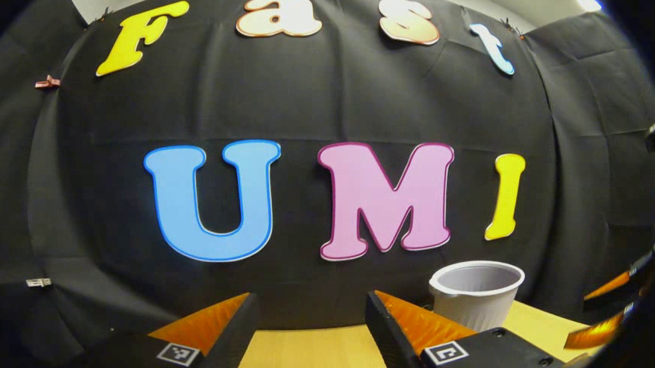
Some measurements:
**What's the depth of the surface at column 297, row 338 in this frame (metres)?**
The camera sees the surface at column 297, row 338 at a depth of 0.574 m.

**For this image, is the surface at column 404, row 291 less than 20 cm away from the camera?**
no

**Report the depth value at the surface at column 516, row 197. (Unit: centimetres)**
The z-distance from the camera to the surface at column 516, row 197 is 57.4 cm.

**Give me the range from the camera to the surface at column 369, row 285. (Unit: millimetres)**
Measured from the camera, the surface at column 369, row 285 is 558 mm away.

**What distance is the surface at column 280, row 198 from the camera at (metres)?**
Seen from the camera, the surface at column 280, row 198 lies at a depth of 0.487 m.

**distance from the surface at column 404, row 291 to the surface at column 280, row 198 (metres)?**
In the real scene, the surface at column 404, row 291 and the surface at column 280, row 198 are separated by 0.443 m, point to point.

